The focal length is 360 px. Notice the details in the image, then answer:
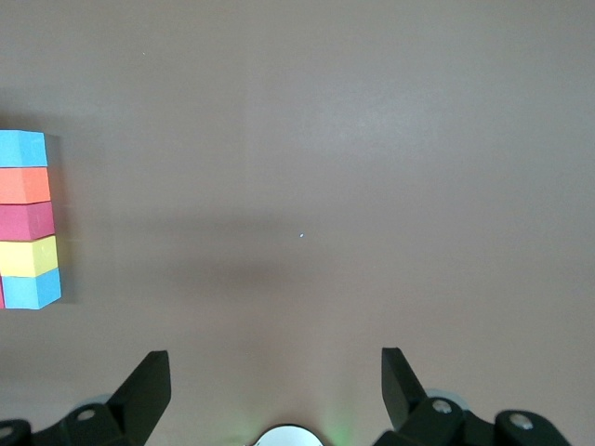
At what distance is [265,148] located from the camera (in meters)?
0.629

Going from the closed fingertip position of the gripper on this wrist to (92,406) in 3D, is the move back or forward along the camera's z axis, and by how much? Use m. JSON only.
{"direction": "back", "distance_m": 0.059}

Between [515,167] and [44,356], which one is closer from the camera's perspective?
[515,167]

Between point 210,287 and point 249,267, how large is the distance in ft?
0.280

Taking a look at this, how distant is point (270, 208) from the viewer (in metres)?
0.648

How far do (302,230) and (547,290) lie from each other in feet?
1.535

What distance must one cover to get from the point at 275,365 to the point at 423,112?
54.3 centimetres

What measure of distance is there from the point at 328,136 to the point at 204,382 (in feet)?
1.754

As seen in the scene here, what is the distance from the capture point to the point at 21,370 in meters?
0.722

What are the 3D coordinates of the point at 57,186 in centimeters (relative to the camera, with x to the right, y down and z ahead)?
(-44.2, -7.0, 64.9)

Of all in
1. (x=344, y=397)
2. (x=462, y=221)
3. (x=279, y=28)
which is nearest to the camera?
(x=279, y=28)

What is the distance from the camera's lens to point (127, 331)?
2.292ft

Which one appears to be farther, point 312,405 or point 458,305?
point 312,405

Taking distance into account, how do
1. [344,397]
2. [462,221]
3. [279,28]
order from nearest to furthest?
[279,28] → [462,221] → [344,397]

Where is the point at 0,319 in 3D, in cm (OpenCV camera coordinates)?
(-58.9, 18.6, 70.2)

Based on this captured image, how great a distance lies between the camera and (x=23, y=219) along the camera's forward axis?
60.1cm

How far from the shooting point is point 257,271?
670 mm

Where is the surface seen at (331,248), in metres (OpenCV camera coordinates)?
(0.058, 0.044, 0.659)

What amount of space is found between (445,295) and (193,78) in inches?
23.47

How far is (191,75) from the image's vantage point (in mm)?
610

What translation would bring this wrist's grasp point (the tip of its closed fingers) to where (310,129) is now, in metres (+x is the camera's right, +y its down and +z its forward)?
(0.029, -0.224, 0.458)

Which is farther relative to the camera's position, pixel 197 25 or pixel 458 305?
pixel 458 305

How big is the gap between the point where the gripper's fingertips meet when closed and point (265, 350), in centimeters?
57.0

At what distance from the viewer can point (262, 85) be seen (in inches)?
24.03

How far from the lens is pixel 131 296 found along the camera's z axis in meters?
0.685

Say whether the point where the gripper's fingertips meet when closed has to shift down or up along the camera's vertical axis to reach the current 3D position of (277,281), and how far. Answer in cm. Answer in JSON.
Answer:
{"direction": "down", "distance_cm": 4.6}

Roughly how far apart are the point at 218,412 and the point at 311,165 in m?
0.529
